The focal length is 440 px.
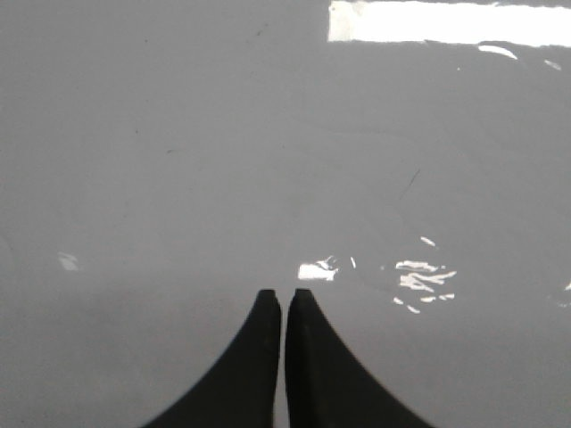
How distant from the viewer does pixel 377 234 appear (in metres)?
0.189

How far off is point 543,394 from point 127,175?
194mm

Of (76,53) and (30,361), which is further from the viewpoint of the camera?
(76,53)

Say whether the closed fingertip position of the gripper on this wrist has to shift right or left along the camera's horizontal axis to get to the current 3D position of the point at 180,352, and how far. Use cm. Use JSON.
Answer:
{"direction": "left", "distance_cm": 4.2}

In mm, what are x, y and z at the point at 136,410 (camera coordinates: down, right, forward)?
(84, -59, 175)

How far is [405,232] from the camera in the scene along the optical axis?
0.621 ft

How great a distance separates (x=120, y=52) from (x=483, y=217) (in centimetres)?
17.5

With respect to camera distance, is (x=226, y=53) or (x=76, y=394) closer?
(x=76, y=394)

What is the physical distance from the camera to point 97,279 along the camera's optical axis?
183 mm

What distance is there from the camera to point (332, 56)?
202mm

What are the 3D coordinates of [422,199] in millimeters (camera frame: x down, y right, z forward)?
(1, 59, 192)

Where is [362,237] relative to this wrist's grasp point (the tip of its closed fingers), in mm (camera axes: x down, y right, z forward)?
(-15, 33, 72)

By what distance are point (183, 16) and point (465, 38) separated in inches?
5.14

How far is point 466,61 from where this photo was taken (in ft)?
0.665

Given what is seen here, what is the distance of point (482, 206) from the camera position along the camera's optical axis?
7.56 inches

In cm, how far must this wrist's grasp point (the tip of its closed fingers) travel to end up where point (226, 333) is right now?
7.3

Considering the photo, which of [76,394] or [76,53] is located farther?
[76,53]

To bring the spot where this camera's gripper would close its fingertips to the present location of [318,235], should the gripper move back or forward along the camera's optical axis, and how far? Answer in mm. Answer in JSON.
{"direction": "forward", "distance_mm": 72}

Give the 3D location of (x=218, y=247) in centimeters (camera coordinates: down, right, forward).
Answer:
(2.2, -2.9, 18.6)

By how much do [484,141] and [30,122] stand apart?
0.199m

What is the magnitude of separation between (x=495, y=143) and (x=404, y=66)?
0.174ft

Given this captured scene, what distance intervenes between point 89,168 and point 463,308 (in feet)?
0.553

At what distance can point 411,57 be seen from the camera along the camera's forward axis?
20.3 centimetres

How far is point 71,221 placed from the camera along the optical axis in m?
0.186

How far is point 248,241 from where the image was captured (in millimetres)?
187
